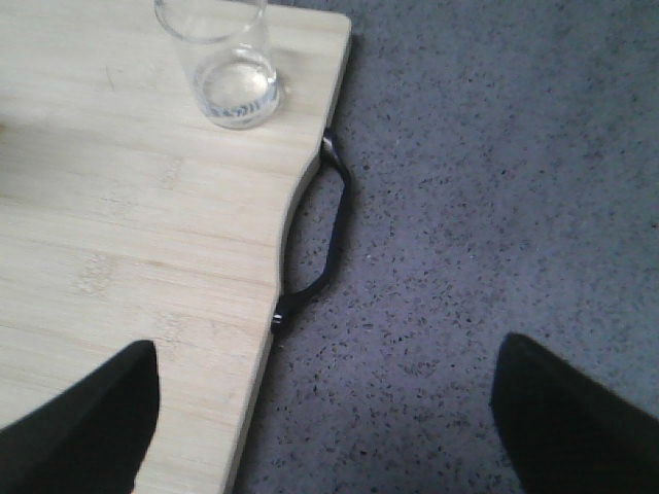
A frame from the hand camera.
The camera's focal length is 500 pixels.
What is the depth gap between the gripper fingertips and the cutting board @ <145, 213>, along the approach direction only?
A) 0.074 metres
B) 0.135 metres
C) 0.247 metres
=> B) 0.135 metres
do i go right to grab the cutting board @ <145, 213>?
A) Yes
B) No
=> B) No
